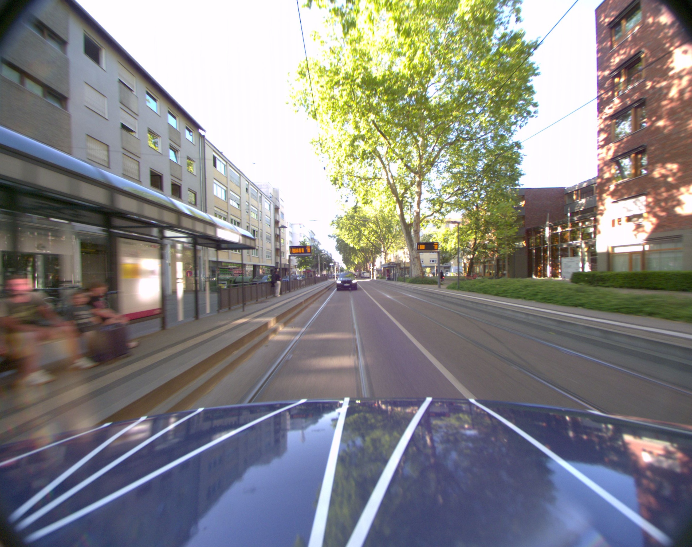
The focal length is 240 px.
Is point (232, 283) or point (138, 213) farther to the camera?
point (232, 283)

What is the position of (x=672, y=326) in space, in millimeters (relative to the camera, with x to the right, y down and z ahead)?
(7529, 1159, 5633)

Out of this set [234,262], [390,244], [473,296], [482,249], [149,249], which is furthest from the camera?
[390,244]

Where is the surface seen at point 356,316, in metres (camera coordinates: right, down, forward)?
(0.36, 1.56, 9.44)

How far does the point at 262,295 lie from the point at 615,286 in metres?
21.7

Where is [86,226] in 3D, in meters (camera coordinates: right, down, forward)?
(-4.61, -0.87, 4.29)

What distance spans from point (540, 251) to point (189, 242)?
146 ft

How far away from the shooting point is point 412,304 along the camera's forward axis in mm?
12553

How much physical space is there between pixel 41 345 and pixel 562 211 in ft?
163

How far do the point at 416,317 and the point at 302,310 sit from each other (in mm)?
4697

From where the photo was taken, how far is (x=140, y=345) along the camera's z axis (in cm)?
511

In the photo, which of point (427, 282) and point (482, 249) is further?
point (482, 249)

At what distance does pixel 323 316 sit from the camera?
9.83 metres

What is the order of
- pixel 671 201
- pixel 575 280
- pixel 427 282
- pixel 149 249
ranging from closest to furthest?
pixel 149 249
pixel 671 201
pixel 575 280
pixel 427 282

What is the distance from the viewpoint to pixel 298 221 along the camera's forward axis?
239 ft

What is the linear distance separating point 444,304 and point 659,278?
41.2 feet

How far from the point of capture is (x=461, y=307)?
10340 mm

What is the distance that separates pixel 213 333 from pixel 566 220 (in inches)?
1549

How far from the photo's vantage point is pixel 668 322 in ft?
18.8

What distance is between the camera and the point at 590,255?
24.5 meters

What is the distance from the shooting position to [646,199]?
1538 centimetres

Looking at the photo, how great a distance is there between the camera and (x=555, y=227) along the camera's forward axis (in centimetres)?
3145

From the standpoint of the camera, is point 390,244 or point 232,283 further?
point 390,244
